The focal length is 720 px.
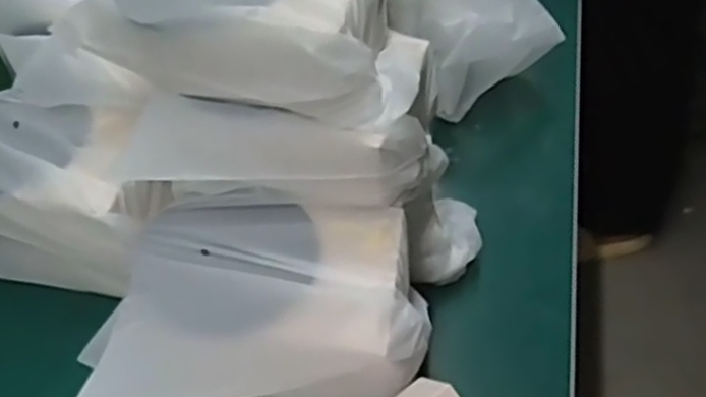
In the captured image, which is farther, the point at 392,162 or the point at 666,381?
the point at 666,381

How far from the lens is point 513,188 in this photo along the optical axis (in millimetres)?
530

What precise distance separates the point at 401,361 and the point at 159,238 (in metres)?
0.139

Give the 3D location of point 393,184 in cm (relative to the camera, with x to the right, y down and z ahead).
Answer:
(2.0, -0.7, 37.9)

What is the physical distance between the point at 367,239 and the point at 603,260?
1035mm

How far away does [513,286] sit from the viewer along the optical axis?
0.470 meters

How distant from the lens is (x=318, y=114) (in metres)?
0.370

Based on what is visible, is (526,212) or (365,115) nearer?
(365,115)

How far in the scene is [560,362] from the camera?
1.423ft

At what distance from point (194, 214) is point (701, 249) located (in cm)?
117.8

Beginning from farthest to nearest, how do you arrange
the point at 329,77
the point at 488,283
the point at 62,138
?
the point at 488,283 > the point at 62,138 > the point at 329,77

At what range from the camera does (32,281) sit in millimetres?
469

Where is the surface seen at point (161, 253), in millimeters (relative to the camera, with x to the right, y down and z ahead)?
(-100, 29, 365)

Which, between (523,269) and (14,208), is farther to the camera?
(523,269)

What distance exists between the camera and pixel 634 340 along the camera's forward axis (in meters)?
1.230

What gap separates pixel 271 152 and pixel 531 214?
219mm

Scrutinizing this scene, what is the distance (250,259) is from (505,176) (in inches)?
9.43

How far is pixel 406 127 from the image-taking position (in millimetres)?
373

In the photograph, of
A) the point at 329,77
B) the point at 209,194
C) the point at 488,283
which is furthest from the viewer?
the point at 488,283

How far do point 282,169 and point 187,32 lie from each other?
0.085 m

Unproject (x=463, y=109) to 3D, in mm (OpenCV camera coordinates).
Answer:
(83, -69, 564)

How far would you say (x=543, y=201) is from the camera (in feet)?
1.702

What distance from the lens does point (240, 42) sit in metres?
0.346
